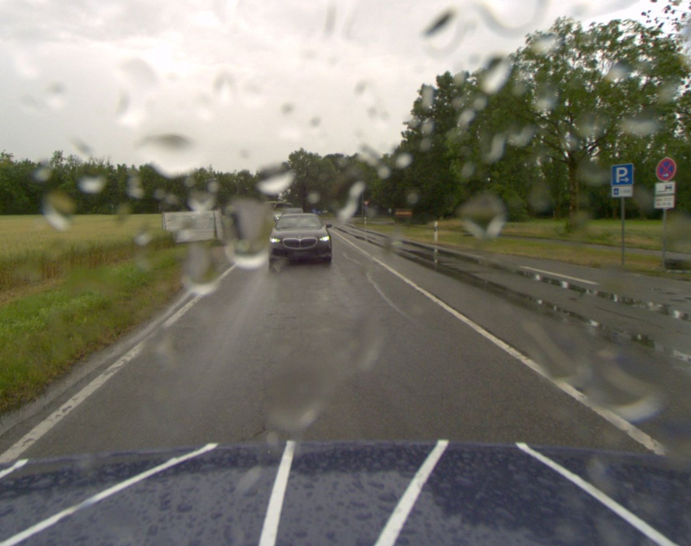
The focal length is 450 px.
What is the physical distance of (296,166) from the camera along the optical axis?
253ft

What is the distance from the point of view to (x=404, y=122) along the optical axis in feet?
139

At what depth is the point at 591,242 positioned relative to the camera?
24.9 metres

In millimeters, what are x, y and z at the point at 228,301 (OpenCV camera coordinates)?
(-2250, 529, 8369)

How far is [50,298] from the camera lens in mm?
8421

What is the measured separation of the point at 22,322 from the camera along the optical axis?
20.7ft

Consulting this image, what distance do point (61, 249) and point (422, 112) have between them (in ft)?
106

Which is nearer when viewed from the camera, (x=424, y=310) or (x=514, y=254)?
(x=424, y=310)

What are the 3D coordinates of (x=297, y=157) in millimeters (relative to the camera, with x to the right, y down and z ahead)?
(-8636, -20159, 76500)

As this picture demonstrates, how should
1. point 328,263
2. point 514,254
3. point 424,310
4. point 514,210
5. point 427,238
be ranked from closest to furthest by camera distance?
1. point 424,310
2. point 328,263
3. point 514,254
4. point 427,238
5. point 514,210

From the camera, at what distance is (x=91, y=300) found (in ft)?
25.9

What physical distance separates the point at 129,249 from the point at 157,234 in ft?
14.5

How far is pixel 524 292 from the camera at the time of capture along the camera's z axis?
950cm

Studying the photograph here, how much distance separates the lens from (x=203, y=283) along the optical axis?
34.3ft

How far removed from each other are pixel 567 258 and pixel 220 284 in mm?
12711

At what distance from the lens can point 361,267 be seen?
12.7 m

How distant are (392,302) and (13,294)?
29.4 ft

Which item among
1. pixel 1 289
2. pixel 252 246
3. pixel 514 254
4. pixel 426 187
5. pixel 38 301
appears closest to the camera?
pixel 38 301

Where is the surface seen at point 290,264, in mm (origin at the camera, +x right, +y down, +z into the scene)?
(-1772, -273, 13861)

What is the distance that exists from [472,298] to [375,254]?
27.4ft

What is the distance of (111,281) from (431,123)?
109 feet

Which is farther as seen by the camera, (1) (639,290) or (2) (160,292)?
(1) (639,290)

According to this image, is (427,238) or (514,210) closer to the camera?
(427,238)
